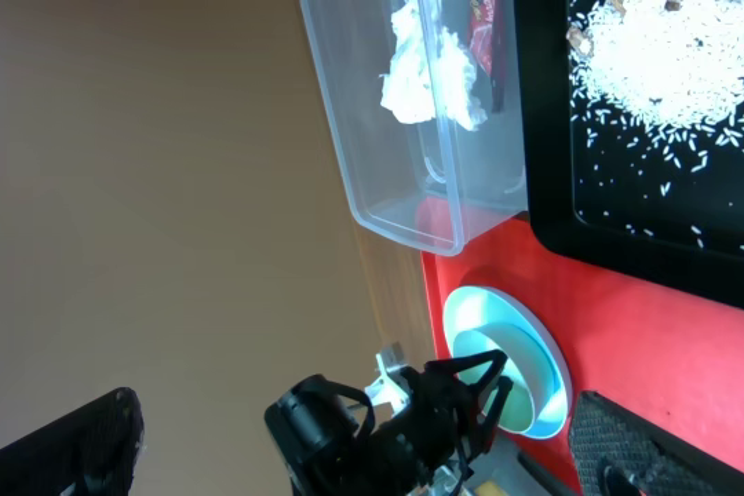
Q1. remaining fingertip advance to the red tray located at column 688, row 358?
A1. 18.9 cm forward.

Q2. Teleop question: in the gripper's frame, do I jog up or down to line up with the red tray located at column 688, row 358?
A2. The gripper should go down.

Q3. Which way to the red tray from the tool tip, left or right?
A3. Confirmed: right.

